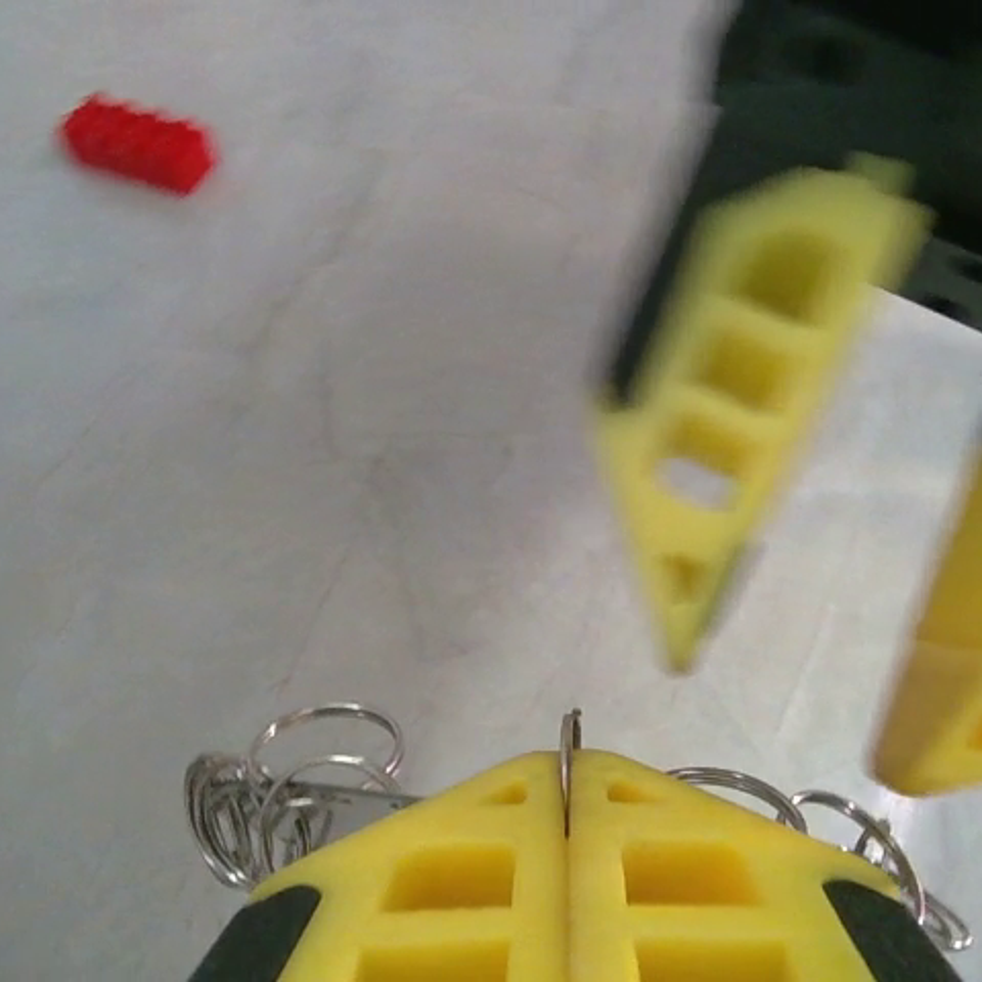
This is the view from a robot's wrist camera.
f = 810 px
the red block - width (centimeters):
3.5
closer to camera (the pale counter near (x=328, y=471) vs the red block):
pale counter
